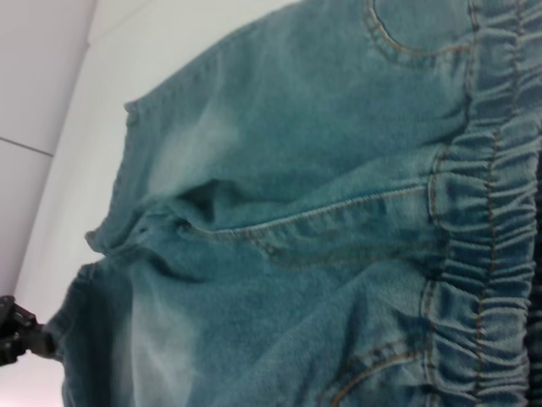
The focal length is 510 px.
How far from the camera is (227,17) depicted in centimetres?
50.3

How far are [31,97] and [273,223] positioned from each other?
0.70 m

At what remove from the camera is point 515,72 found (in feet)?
0.73

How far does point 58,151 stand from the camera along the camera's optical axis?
34.26 inches

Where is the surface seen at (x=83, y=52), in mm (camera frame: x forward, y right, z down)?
(915, -340, -271)

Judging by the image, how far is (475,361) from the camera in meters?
0.21

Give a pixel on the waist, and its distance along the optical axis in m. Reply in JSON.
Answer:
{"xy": [488, 220], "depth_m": 0.219}

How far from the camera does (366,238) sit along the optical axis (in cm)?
26.8

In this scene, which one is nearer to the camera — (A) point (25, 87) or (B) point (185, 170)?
(B) point (185, 170)

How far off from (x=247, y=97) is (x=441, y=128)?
0.18 meters

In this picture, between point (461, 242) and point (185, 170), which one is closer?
point (461, 242)

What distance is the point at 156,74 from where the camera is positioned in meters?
0.61

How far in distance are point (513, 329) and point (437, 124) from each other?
0.10 m

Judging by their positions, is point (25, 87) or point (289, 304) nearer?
point (289, 304)

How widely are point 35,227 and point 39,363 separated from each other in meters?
0.27

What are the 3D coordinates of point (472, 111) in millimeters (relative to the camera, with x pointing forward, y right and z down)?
(235, 90, -43)

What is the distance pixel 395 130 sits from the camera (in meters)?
0.27

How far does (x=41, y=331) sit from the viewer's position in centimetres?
49.2
